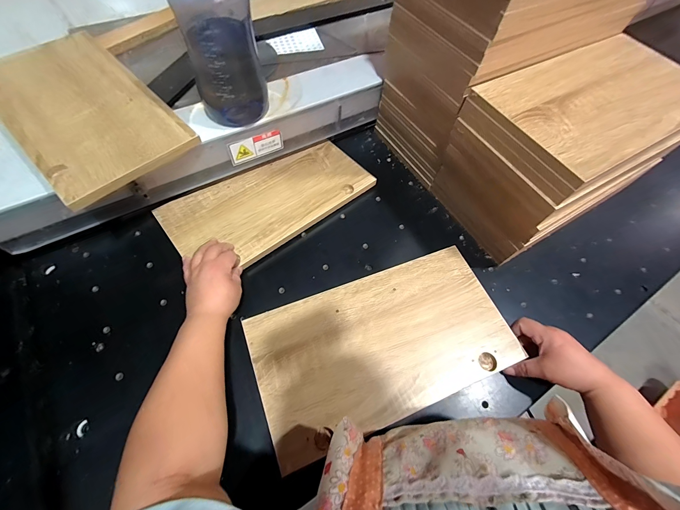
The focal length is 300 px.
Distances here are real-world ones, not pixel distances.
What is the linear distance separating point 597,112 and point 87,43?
2.737 feet

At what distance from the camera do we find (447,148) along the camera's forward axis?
513 mm

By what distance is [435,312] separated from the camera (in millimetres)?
455

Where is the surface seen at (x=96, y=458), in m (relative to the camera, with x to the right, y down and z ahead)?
(-0.311, 0.260, 0.385)

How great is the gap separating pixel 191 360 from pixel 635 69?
75.7 cm

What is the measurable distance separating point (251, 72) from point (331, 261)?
32.3 centimetres

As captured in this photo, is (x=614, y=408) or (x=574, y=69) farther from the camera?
(x=574, y=69)

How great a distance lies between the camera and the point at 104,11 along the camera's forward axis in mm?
653

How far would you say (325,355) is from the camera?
1.367ft

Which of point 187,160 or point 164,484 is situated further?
point 187,160

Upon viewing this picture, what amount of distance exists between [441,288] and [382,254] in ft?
0.383

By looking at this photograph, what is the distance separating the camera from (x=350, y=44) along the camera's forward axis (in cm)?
65.4

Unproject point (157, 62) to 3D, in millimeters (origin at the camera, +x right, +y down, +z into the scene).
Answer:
(-365, -384, 601)

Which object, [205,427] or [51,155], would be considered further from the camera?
[51,155]

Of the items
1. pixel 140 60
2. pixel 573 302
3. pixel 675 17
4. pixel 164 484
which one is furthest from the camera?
pixel 675 17

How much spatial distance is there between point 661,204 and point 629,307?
0.299m

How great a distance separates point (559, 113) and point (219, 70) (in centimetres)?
47.4

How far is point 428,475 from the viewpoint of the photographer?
0.243 m

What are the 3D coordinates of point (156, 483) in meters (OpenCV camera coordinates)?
(-0.154, 0.192, 0.252)

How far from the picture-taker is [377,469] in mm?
256

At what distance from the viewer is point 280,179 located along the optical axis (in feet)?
1.880

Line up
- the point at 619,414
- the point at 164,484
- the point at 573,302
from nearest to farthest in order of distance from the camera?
1. the point at 164,484
2. the point at 619,414
3. the point at 573,302

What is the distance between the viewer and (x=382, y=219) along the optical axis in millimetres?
568
